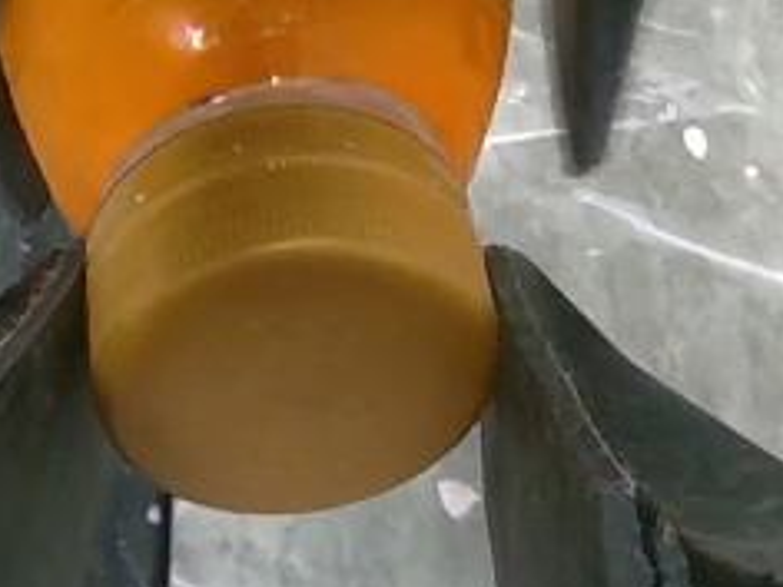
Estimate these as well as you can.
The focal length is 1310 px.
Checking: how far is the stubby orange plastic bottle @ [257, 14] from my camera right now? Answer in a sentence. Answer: From the viewpoint of this photo, the stubby orange plastic bottle @ [257, 14] is 132 mm away.
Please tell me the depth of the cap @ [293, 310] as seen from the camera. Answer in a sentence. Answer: The camera sees the cap @ [293, 310] at a depth of 116 mm.
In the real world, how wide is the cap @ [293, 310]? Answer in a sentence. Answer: In reality, the cap @ [293, 310] is 36 mm wide.
